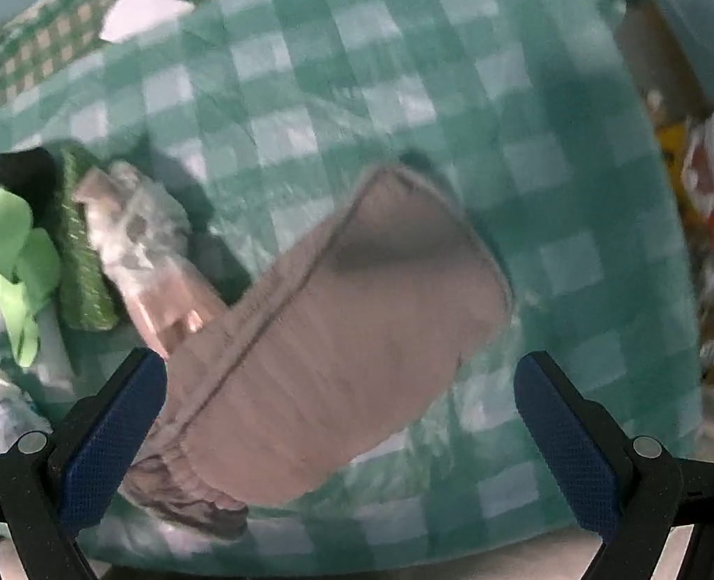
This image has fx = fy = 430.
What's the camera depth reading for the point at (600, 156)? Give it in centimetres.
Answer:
21.5 cm
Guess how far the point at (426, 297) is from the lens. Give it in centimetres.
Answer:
18.5 cm
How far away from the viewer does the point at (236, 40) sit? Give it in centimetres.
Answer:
23.6 cm
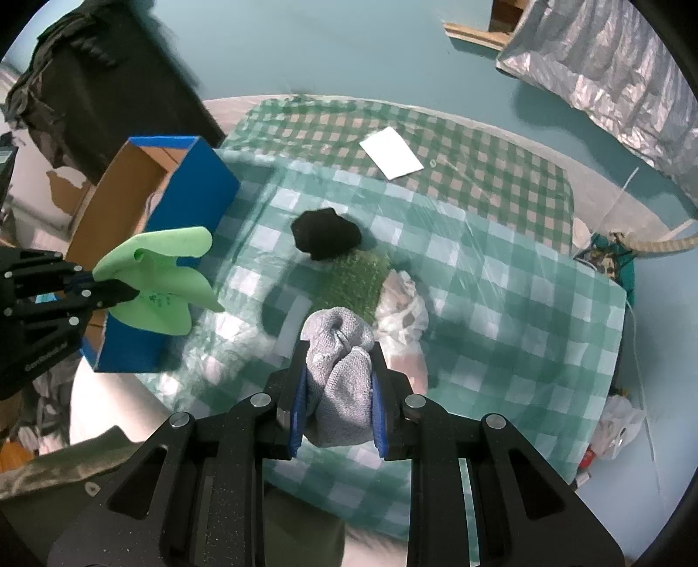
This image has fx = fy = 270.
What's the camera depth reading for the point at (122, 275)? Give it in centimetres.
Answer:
13.9 cm
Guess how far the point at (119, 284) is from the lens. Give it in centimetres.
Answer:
14.1 cm
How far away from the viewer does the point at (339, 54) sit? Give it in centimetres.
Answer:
57.3 cm
